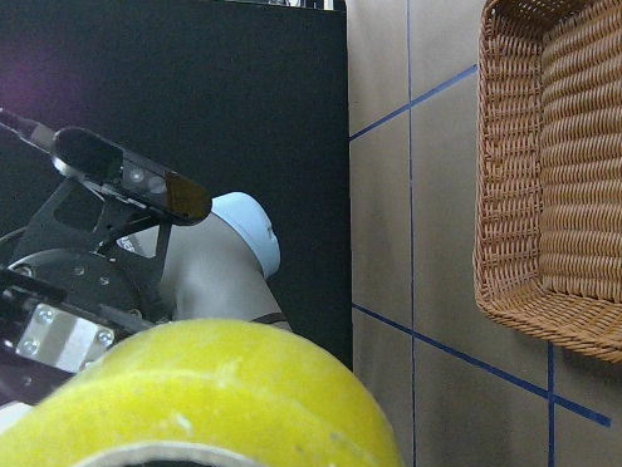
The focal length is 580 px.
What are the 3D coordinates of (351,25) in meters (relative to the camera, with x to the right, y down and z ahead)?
(0.095, -0.490, 1.371)

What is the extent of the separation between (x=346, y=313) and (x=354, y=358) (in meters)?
0.112

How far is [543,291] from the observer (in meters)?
0.606

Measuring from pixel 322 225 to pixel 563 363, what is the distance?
0.862 meters

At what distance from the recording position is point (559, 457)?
0.609 meters

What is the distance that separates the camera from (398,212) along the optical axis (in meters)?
1.078

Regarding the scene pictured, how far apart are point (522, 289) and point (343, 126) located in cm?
87.4

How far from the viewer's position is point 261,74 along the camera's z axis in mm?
1381

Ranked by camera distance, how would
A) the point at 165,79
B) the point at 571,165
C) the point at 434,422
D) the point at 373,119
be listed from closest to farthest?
the point at 571,165 < the point at 434,422 < the point at 373,119 < the point at 165,79

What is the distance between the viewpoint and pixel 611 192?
511 millimetres

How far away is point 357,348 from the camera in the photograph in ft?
4.512

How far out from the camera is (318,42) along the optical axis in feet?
4.612

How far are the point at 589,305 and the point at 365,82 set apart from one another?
863 mm

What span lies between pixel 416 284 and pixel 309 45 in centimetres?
69.8

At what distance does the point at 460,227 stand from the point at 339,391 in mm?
743

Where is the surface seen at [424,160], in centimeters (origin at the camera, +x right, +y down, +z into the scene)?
(18.7, -12.2, 95.8)

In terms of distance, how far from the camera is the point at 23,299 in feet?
1.037

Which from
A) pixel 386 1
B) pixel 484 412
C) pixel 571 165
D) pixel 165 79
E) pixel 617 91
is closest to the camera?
pixel 617 91

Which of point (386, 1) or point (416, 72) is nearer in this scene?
point (416, 72)

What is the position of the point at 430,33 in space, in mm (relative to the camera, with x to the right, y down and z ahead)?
(189, -318, 918)

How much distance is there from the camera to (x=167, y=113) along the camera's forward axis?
1341 millimetres

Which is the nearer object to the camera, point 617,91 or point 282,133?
point 617,91

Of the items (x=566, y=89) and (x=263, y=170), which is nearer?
(x=566, y=89)
